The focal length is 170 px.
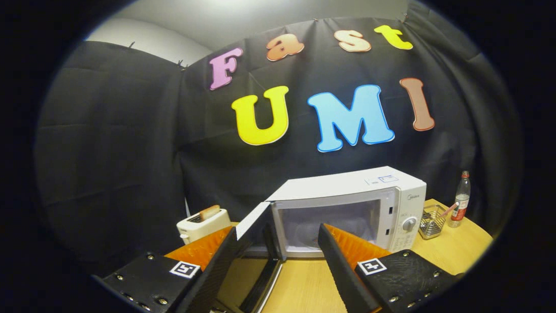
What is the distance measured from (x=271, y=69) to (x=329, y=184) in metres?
0.746

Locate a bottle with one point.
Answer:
(461, 200)

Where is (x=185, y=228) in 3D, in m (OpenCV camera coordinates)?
(-0.296, 0.259, 0.424)

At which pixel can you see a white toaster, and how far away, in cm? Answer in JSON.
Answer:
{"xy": [202, 223], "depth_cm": 45.6}

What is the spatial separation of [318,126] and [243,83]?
51.0 centimetres

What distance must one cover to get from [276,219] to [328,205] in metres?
0.131

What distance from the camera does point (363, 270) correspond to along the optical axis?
0.059 m

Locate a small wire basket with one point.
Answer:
(431,222)

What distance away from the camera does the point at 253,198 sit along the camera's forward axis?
80.7 cm

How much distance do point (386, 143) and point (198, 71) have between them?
1273 mm

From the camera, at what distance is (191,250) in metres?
0.089

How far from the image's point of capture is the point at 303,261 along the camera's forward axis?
36.7cm

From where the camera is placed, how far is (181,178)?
89.9cm

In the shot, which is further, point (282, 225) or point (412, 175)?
point (412, 175)

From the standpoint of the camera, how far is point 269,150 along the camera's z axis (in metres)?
0.784

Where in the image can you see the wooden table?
[303, 293]

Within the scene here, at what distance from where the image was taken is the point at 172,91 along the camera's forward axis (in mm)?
895

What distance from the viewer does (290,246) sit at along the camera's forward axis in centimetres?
39.7

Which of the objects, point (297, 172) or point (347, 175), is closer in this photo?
point (347, 175)

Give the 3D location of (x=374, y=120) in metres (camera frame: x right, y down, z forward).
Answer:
(0.414, -0.181, 0.617)
